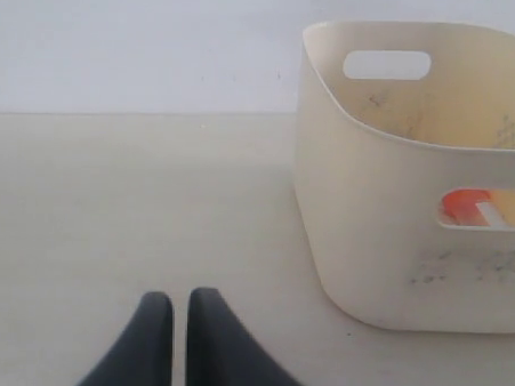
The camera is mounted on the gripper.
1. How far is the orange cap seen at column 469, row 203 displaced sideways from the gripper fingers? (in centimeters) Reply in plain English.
Should be 24.0 cm right.
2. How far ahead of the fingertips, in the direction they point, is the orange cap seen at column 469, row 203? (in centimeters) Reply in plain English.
Looks like 34.3 cm.
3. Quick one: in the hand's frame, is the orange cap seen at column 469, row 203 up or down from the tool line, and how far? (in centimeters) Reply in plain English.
The gripper should go 9.2 cm down.
